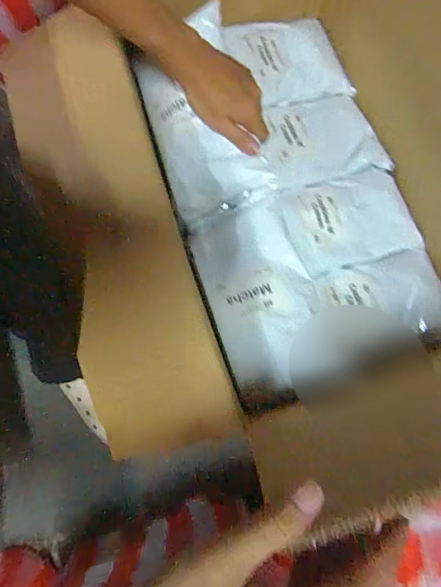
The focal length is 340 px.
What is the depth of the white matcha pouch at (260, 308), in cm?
45.3
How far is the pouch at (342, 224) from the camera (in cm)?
50.2
